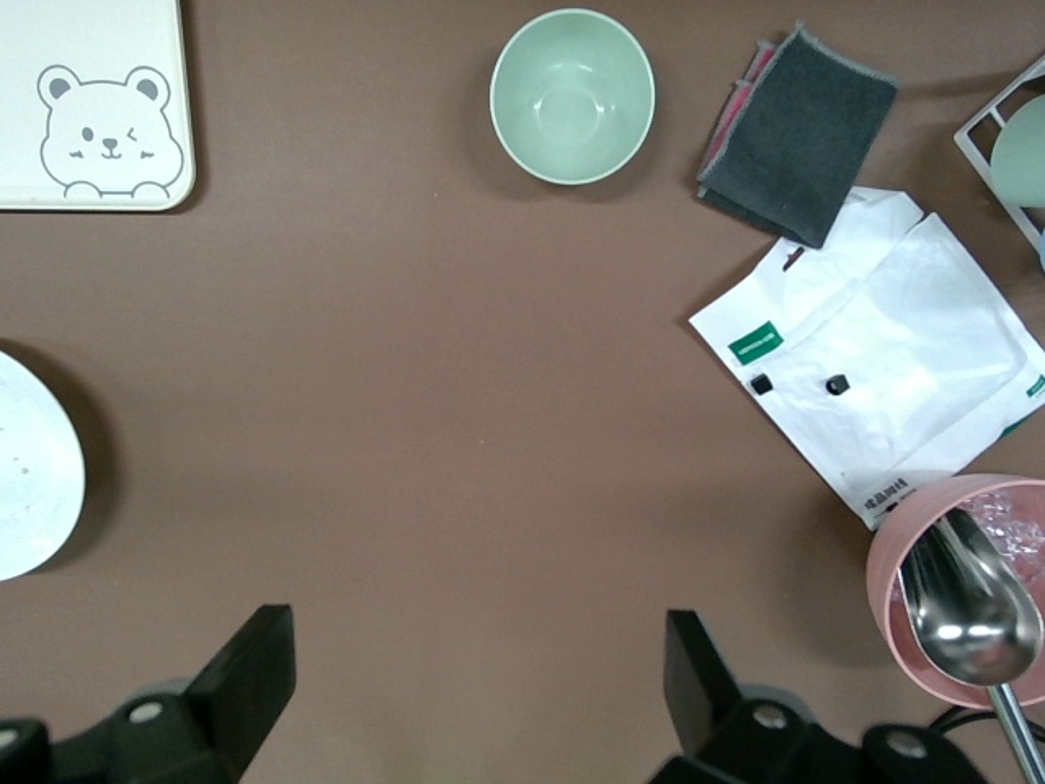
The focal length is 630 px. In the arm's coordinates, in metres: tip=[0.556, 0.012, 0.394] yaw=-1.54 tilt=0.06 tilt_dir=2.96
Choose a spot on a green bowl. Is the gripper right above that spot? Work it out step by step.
Green bowl: at (572, 85)
Spot straight below the gripper: (515, 384)
Gap right in the picture ~ 0.049 m
Gap up in the picture ~ 0.239 m
Picture right, in the arm's axes = (cos(yaw), sin(yaw)) = (cos(-1.54), sin(-1.54)) = (0.031, -1.000)
Picture up, in the arm's axes = (-sin(yaw), cos(yaw)) = (1.000, 0.031)
Move = gap right * picture right + gap up * picture up = 0.049 * (0.031, -1.000) + 0.239 * (1.000, 0.031) = (0.241, -0.042) m
Goal = tip + move = (0.556, 0.012) + (0.241, -0.042) = (0.797, -0.030) m
Length of the move = sqrt(0.241**2 + (-0.042)**2) = 0.245 m
Lined up (within 0.02 m)? 0.245 >= 0.02, so no
